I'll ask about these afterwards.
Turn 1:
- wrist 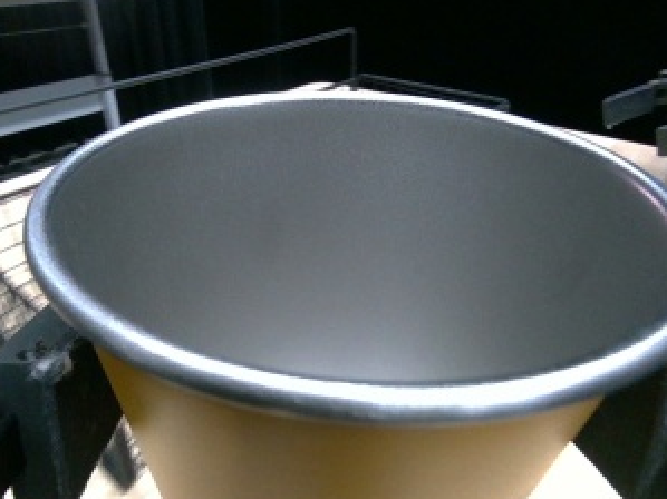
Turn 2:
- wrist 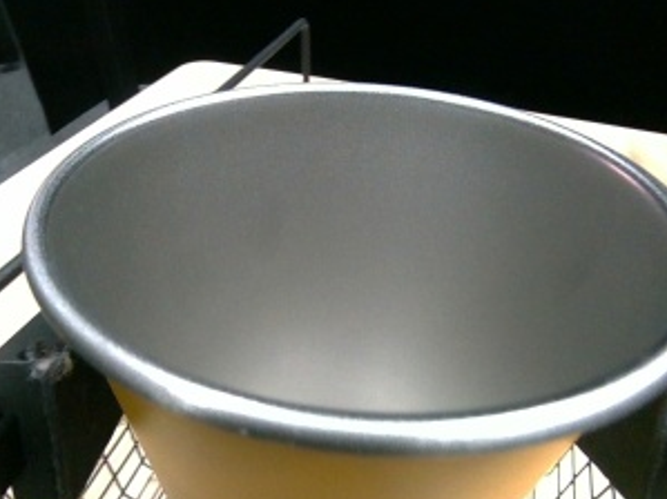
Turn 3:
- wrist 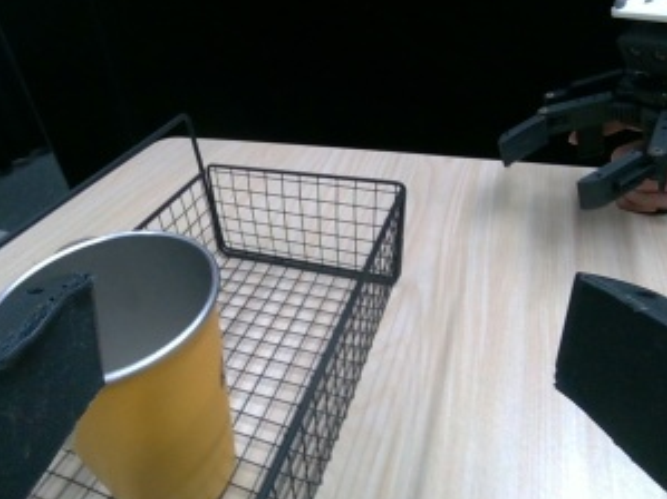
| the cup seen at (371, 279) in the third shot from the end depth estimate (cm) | 10.2 |
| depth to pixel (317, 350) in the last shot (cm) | 30.0 |
